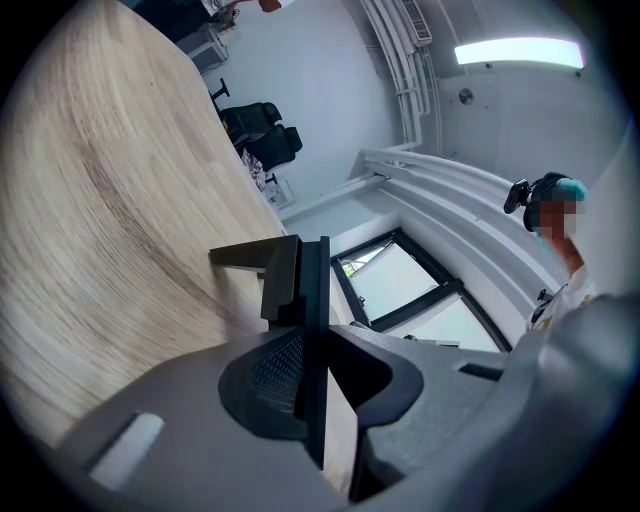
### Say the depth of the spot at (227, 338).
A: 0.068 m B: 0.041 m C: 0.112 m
C

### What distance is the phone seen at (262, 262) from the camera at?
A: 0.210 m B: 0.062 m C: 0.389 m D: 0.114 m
D

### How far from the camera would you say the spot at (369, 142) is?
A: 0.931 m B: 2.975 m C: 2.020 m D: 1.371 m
C

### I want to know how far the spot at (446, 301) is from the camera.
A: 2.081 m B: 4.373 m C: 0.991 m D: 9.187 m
C

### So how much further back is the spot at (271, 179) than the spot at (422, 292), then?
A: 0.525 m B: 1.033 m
A

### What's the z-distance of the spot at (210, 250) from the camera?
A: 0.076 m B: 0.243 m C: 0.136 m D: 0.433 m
C

